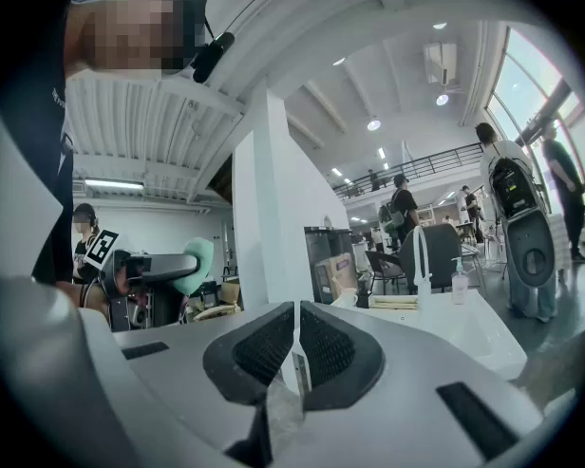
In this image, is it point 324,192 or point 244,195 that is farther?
point 324,192

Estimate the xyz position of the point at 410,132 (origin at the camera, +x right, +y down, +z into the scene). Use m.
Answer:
(4.572, -3.954, 3.869)

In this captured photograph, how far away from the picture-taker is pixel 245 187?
71.10 inches

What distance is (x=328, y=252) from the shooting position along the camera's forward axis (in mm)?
1571

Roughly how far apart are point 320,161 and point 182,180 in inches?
212.34

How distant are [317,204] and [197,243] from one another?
313.2 centimetres

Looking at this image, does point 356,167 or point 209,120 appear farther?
point 356,167

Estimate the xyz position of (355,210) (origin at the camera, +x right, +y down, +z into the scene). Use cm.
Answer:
(269.8, -101.5, 578.3)

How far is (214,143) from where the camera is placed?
1756mm

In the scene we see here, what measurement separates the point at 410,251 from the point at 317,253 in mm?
823

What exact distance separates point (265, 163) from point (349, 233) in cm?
173.2

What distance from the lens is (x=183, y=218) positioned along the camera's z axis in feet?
11.20

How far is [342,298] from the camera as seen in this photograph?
2.290ft

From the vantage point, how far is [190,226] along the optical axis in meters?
3.52

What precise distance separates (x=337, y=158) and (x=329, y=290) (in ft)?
20.27

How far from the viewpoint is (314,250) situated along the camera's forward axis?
1391 mm

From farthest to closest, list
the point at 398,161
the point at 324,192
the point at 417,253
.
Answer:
the point at 398,161
the point at 324,192
the point at 417,253

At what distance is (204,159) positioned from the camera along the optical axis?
217.8 centimetres

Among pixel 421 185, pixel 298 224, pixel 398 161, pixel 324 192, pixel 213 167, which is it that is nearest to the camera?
pixel 298 224

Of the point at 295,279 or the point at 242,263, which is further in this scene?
the point at 242,263

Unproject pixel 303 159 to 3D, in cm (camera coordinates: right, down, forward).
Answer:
(24.7, -174.3, 309.8)

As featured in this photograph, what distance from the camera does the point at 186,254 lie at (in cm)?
17.0

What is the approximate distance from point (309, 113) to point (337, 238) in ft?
16.98
